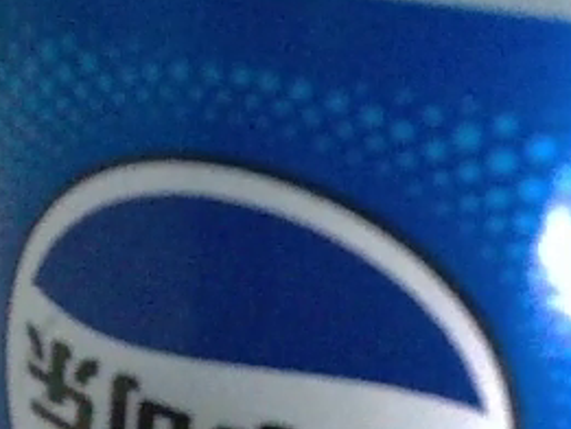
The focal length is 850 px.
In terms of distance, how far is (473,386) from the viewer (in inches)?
1.73

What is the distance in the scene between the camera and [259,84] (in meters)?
0.04

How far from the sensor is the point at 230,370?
0.04 meters

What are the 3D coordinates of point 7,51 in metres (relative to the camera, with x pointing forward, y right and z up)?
(0.049, -0.016, 0.009)

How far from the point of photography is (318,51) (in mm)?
42

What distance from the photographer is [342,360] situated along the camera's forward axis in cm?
4.4

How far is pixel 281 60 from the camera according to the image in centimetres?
4.2

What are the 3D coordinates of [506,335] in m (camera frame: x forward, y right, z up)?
(0.043, 0.011, -0.006)

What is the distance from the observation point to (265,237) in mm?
44

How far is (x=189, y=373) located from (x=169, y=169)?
1.1 centimetres

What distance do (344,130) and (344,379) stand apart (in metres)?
0.01

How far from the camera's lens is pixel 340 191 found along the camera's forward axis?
0.04 metres

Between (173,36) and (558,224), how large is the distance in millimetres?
21

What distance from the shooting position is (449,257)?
0.04 m

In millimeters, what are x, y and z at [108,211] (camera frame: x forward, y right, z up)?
(47, -10, 0)
